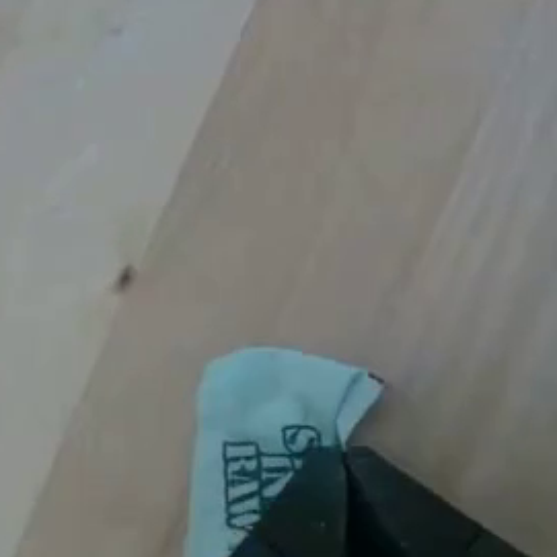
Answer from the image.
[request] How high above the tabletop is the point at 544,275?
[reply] 0 mm
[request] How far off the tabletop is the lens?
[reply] 109 mm
